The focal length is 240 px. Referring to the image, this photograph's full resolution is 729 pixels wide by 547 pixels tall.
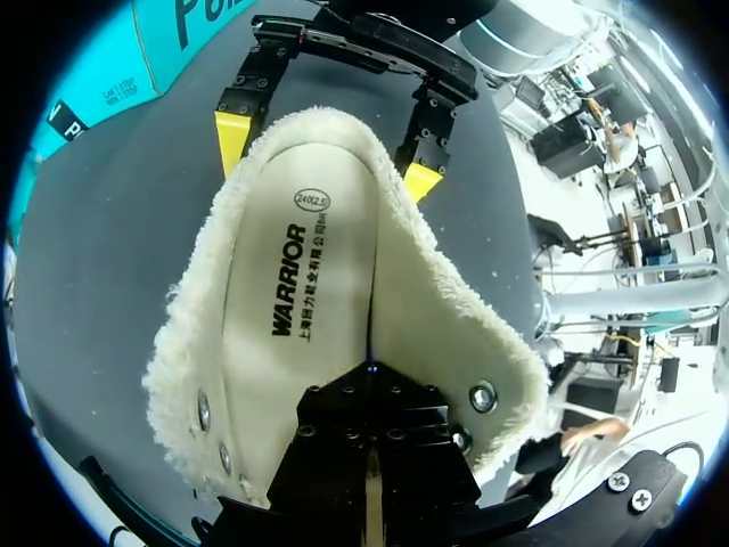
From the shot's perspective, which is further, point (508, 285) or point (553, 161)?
point (553, 161)

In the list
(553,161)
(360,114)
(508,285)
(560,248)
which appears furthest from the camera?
(553,161)

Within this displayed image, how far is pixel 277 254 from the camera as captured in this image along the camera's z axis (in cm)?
9.7

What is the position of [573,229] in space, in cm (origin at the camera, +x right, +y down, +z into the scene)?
(190.7, -47.6, 164.5)

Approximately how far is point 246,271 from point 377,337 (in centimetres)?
6.4

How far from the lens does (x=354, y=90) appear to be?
0.159 meters

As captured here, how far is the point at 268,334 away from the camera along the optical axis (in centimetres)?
9.2

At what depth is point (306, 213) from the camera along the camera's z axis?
0.337 ft

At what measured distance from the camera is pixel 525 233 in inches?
8.28

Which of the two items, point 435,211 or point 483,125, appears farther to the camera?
point 483,125

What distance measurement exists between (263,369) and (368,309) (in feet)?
0.176

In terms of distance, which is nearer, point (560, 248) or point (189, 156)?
point (189, 156)

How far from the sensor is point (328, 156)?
105 millimetres

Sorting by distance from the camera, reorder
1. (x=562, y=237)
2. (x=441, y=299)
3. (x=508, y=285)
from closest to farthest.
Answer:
1. (x=441, y=299)
2. (x=508, y=285)
3. (x=562, y=237)

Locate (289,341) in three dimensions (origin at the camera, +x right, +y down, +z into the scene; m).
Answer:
(-0.034, 0.026, 0.095)

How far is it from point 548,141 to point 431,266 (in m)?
2.124

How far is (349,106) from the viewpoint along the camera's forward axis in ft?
0.507

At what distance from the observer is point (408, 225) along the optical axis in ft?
0.280

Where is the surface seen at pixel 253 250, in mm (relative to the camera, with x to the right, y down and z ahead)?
(-51, -13, 94)

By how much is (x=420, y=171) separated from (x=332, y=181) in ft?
0.142

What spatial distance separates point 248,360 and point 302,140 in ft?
0.333

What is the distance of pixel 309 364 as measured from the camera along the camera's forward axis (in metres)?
0.097
